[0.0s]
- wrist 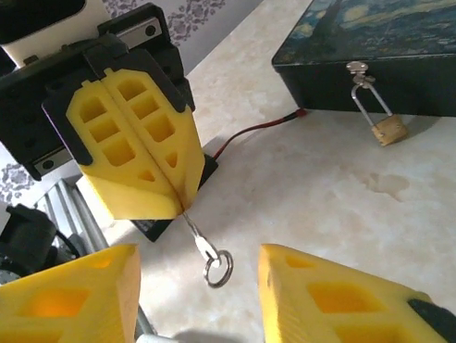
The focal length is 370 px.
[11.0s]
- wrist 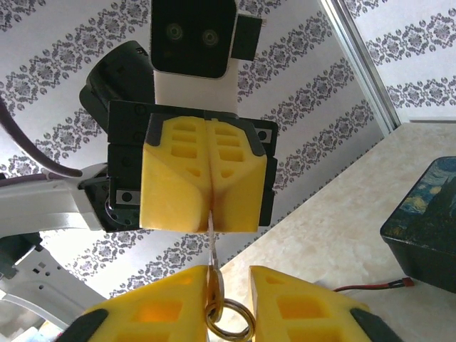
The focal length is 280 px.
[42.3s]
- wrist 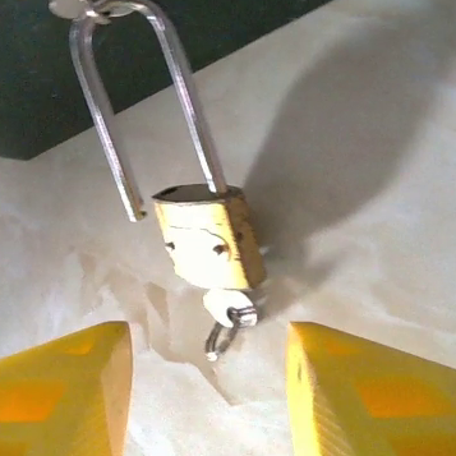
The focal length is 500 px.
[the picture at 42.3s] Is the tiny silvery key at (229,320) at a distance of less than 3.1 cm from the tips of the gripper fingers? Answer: No
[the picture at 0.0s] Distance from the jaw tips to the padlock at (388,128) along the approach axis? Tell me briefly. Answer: 27.7 cm along the approach axis.
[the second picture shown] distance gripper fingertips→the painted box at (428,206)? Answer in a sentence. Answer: Distance is 39.0 cm.
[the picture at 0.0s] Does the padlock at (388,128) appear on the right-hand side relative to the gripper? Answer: Yes
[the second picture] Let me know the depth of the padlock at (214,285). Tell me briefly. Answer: Somewhere near 8.1 cm.
